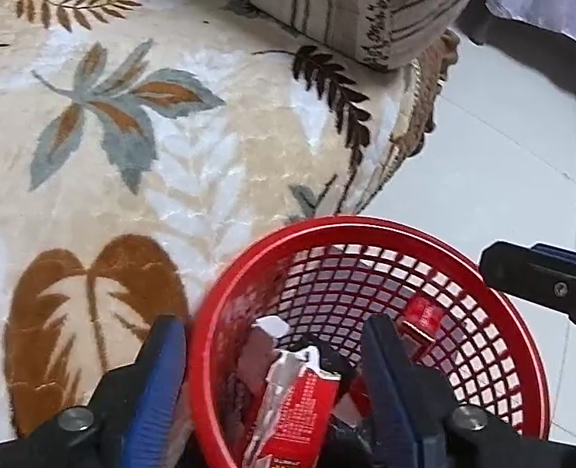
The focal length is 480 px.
**Question:** How far is pixel column 1, row 77 from pixel column 294, row 288 in m? Round it. Leave out the unit.
**Answer:** 0.27

**Question:** Depth estimate for pixel column 391, row 123, please. [m] Round it. Leave out the unit.
**Answer:** 0.44

**Question:** Which lies at a shorter distance from the camera: pixel column 512, row 34 or pixel column 294, row 288?
**Answer:** pixel column 294, row 288

**Question:** How far off is pixel column 487, row 367 from whoever took this picture in m? Round it. Leave out the unit.
**Answer:** 0.28

**Question:** From this vantage point, how far off is pixel column 569, row 395 in m? Round it. Leave out the unit.
**Answer:** 0.77

